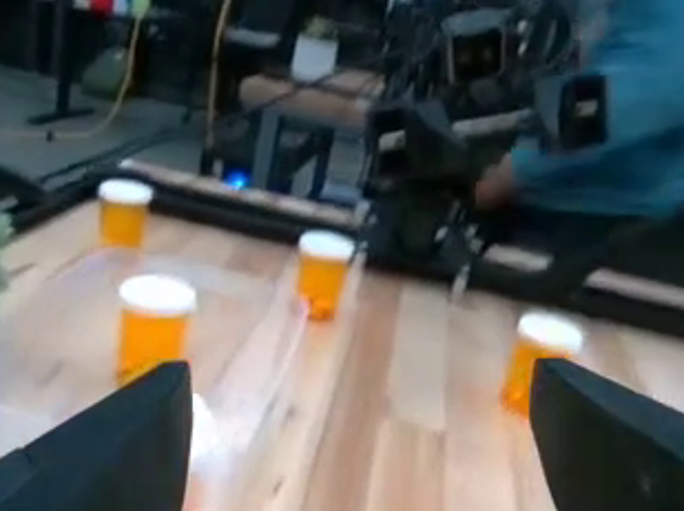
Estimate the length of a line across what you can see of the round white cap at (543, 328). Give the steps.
True span ~ 4.6 cm
Edges: (519, 320), (582, 341)
Span in pixels = sqrt((582 - 519)**2 + (341 - 320)**2) = 66 px
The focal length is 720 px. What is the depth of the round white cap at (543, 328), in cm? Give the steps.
Distance = focal length * true span / span in pixels = 720 * 4.6 / 66 = 50.2 cm
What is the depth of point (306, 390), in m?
0.50
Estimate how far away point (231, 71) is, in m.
3.45
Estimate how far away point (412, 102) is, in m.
0.57
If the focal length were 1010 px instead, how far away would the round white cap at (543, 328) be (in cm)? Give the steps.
Distance = focal length * true span / span in pixels = 1010 * 4.6 / 66 = 70.4 cm
